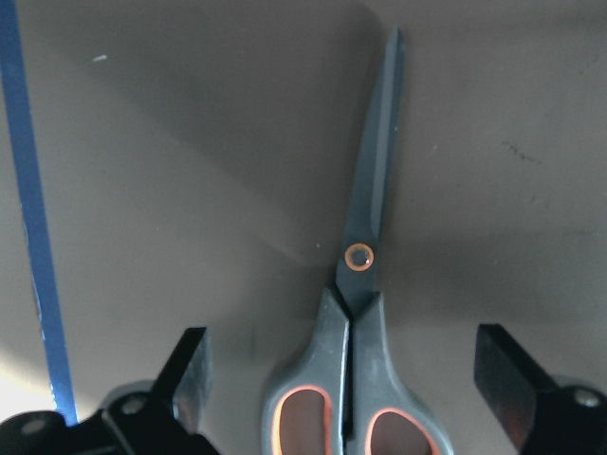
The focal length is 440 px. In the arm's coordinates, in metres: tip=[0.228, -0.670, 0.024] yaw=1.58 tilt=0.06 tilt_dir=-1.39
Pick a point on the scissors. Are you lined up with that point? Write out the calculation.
Scissors: at (346, 360)
Spot straight below the gripper: (343, 324)
Offset right in the image ~ 0.001 m
Offset up in the image ~ -0.015 m
Image right, in the arm's axes = (cos(yaw), sin(yaw)) = (cos(1.58), sin(1.58)) = (-0.009, 1.000)
Image up, in the arm's axes = (-sin(yaw), cos(yaw)) = (-1.000, -0.009)
Move = offset right * image right + offset up * image up = 0.001 * (-0.009, 1.000) + (-0.015) * (-1.000, -0.009) = (0.015, 0.001) m
New position = tip + move = (0.228, -0.670) + (0.015, 0.001) = (0.243, -0.669) m
Distance to move = sqrt(0.015**2 + 0.001**2) = 0.015 m
Lined up (within 0.02 m)? 0.015 < 0.02, so yes
